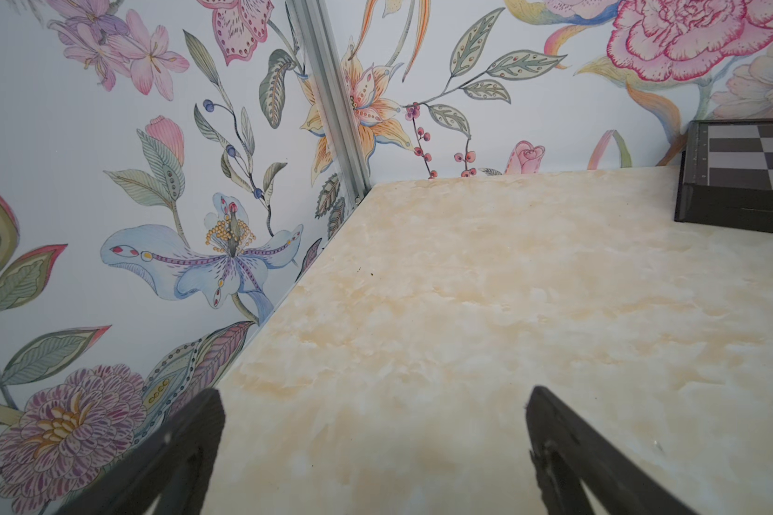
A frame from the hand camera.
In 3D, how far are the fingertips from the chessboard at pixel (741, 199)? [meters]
0.359
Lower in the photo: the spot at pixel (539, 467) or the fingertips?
the spot at pixel (539, 467)
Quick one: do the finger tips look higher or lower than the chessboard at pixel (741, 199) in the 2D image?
lower
